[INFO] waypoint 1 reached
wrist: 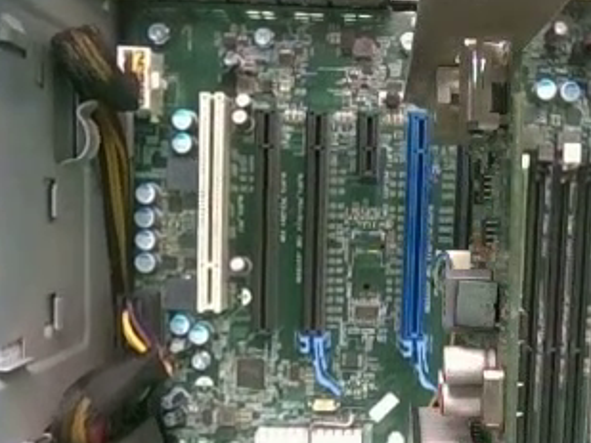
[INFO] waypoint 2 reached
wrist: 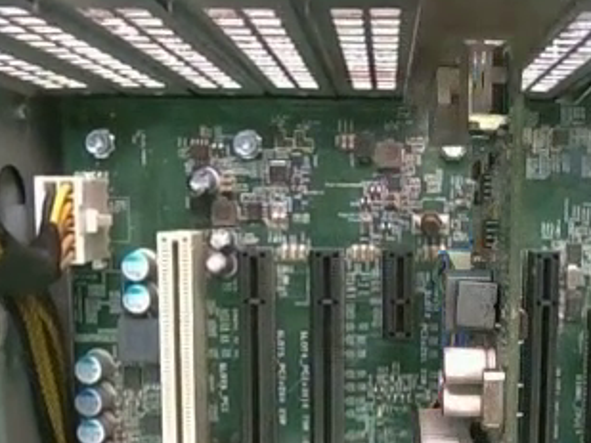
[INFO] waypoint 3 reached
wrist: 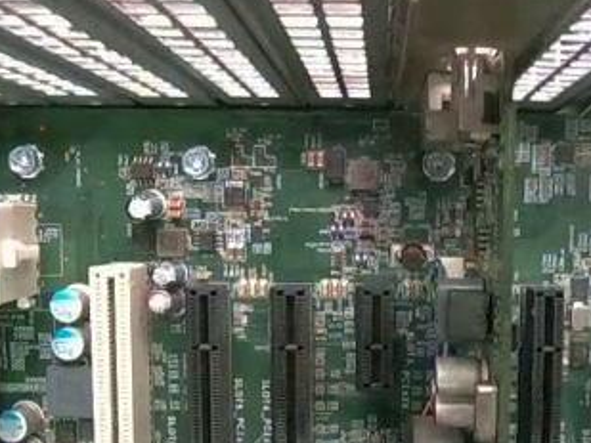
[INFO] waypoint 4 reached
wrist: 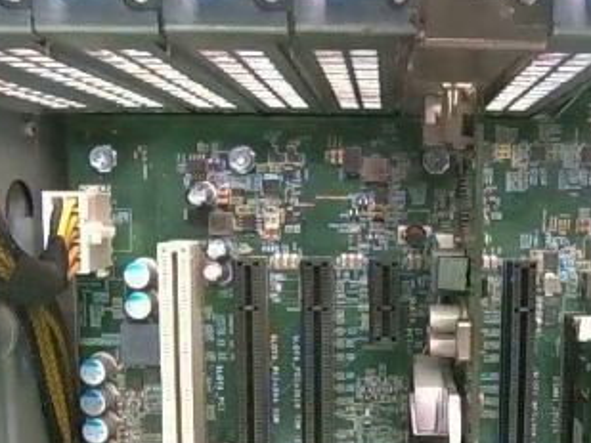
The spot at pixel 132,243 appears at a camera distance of 238 mm.
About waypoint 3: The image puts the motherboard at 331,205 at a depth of 187 mm.
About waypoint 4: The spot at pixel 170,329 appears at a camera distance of 226 mm.
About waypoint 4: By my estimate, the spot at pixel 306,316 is 231 mm from the camera.
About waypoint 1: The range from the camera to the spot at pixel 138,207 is 317 mm.
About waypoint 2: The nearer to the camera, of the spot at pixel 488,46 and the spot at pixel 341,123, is the spot at pixel 488,46.
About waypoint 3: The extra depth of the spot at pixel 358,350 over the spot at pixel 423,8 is 85 mm.
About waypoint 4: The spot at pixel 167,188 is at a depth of 237 mm.
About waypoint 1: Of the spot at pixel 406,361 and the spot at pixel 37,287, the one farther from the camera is the spot at pixel 406,361.
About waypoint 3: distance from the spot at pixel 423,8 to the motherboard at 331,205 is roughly 92 mm
